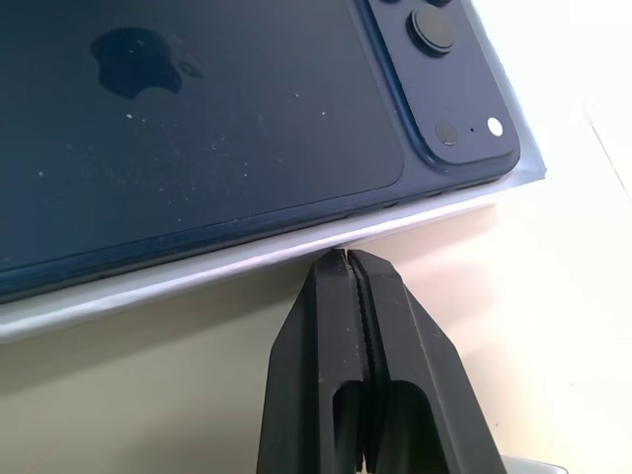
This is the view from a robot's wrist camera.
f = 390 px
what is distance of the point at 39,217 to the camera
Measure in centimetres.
Measured from the camera, the point at 39,217 is 6.4cm away.
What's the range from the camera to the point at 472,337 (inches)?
The point at 472,337 appears at a camera distance of 4.8in.
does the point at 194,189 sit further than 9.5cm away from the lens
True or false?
false
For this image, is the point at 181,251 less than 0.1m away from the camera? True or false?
true
